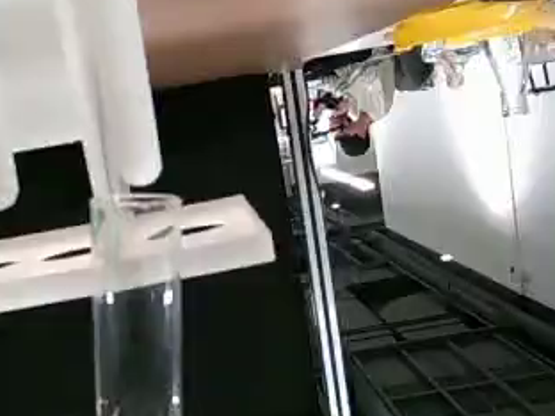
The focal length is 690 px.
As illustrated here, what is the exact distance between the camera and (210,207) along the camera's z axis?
0.197m

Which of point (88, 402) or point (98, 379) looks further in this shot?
point (88, 402)

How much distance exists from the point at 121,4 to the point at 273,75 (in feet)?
4.349

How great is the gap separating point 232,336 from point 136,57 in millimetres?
1353

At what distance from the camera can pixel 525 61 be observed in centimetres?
104.9

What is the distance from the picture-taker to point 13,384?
1.362 metres

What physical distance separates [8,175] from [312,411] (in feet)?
4.687

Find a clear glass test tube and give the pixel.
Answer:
(136, 368)

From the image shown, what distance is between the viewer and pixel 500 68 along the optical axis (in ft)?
3.405

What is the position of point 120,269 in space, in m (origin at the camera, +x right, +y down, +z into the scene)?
(-0.031, 0.012, 0.133)

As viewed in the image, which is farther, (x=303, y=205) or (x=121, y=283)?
(x=303, y=205)

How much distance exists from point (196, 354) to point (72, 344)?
0.261m

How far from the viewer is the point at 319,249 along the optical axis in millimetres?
1415

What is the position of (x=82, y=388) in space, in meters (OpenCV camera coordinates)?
(-0.407, 0.378, 1.392)

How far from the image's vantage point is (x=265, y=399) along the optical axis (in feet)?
4.808

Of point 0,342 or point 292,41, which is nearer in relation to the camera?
point 292,41

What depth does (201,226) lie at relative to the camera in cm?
17.5

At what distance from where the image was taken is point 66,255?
0.178 m
